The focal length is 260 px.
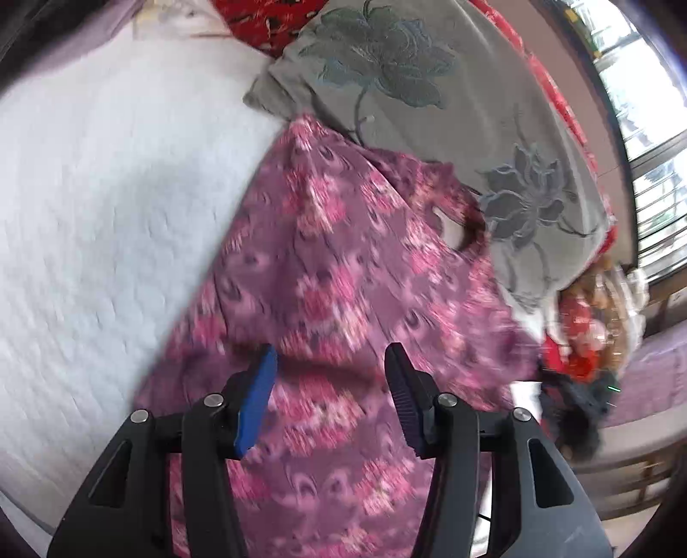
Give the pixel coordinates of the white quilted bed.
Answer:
(107, 206)

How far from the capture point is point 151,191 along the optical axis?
0.492 ft

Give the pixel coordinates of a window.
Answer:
[652, 171]

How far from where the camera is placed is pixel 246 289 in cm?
15.7

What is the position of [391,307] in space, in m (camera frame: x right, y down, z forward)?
(0.042, 0.018, 0.189)

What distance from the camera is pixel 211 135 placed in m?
0.19

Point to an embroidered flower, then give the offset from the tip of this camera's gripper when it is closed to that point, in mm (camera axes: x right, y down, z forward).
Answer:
[409, 87], offset (83, -245, 89)

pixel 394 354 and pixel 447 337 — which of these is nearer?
pixel 394 354

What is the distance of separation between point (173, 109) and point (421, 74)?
254 mm

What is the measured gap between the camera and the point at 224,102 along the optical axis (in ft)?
0.67

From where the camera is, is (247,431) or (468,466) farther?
(247,431)

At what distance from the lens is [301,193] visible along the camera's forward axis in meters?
0.18

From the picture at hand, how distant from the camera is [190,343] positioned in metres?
0.14

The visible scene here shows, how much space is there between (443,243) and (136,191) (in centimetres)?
29.8

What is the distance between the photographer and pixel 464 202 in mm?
288

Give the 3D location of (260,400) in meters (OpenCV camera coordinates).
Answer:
(-0.027, 0.044, 0.089)

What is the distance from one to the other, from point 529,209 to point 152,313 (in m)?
0.44

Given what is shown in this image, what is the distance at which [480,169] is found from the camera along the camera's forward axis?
0.875 feet

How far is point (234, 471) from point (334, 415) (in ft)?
0.26

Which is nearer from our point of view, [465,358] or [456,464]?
[456,464]
